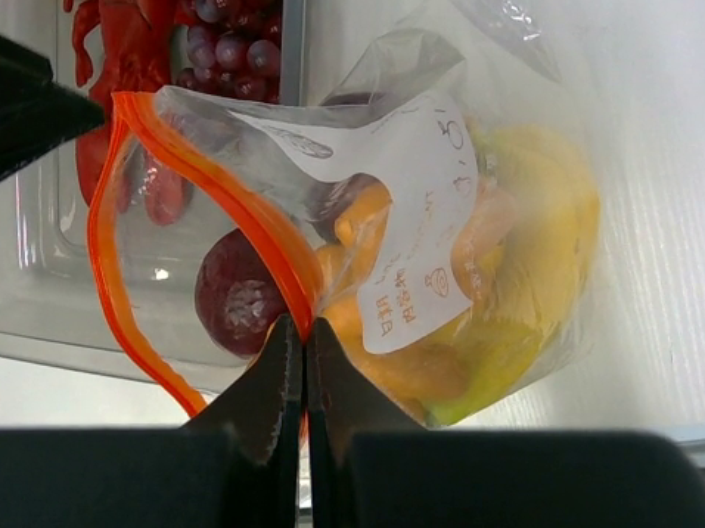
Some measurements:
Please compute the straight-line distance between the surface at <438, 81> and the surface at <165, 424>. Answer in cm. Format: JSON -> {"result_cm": 33.2}
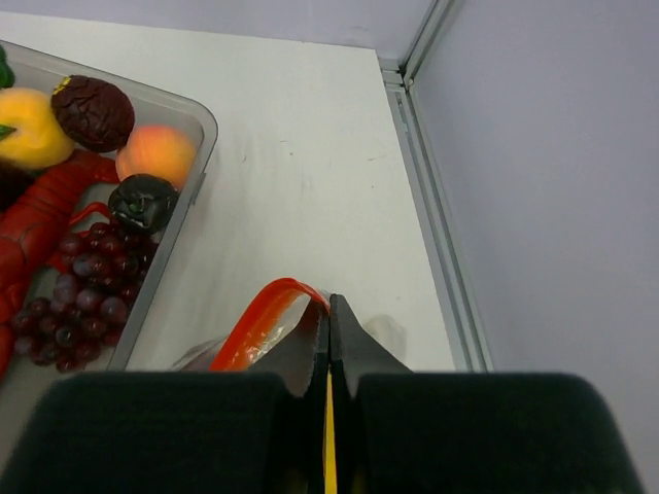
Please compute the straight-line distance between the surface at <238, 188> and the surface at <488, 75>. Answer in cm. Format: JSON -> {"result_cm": 34.4}
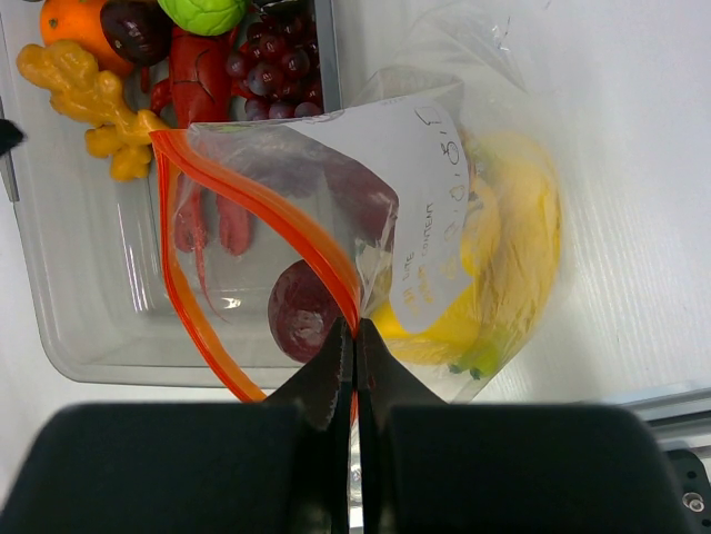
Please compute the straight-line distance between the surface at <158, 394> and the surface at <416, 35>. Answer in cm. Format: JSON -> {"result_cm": 43.9}
